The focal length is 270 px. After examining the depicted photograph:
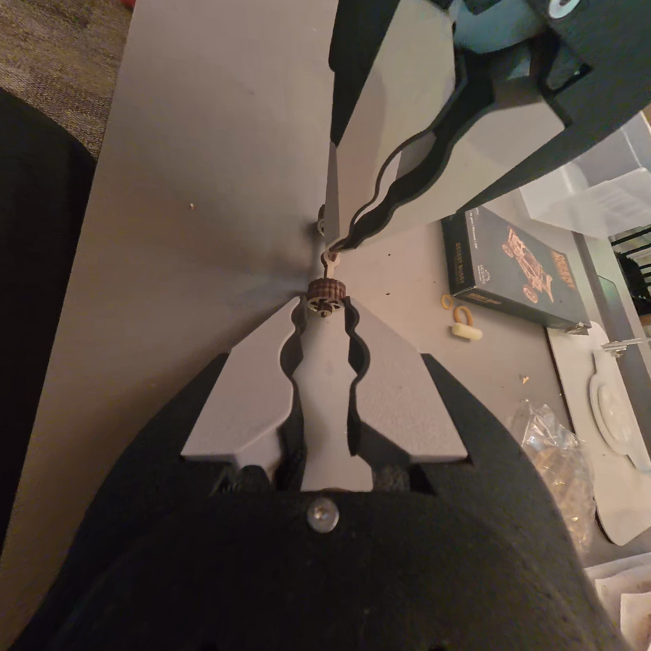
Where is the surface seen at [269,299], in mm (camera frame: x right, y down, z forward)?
(-31, -14, 150)

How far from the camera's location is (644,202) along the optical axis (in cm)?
35.5

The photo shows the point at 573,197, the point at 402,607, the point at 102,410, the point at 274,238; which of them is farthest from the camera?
the point at 573,197

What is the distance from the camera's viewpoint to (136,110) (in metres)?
0.14

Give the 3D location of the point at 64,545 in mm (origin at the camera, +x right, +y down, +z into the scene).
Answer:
(-86, 73, 90)

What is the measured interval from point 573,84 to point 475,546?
4.60 inches

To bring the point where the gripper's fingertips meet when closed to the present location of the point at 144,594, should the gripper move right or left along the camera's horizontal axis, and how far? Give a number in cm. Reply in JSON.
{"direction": "left", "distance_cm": 2.7}

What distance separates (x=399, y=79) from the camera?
7.9 cm

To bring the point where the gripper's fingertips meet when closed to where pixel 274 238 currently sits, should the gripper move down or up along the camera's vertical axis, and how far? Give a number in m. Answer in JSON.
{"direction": "up", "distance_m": 0.037}

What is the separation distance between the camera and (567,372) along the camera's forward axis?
0.29m

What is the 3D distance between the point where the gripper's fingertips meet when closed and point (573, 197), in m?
0.35

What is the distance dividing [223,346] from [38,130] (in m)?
0.16

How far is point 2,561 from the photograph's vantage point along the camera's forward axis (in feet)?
0.27

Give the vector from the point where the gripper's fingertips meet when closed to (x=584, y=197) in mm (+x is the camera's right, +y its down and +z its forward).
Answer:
(301, -134, 166)

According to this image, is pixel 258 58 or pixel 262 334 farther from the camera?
pixel 258 58

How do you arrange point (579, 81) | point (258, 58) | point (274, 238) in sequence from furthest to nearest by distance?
point (258, 58), point (274, 238), point (579, 81)

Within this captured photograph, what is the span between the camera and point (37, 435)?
0.09 m

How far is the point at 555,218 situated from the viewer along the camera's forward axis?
370 millimetres

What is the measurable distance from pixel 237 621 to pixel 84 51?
4.453ft

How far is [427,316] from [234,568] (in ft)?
0.65

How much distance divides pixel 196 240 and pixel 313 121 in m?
0.14

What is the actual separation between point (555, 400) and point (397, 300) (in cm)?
20.7

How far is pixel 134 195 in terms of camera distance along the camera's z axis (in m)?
0.13

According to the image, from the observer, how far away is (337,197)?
117mm

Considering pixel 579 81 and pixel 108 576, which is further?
pixel 579 81

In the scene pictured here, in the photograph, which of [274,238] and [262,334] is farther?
[274,238]

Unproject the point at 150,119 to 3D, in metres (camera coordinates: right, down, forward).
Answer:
(-0.093, -0.109, 0.145)
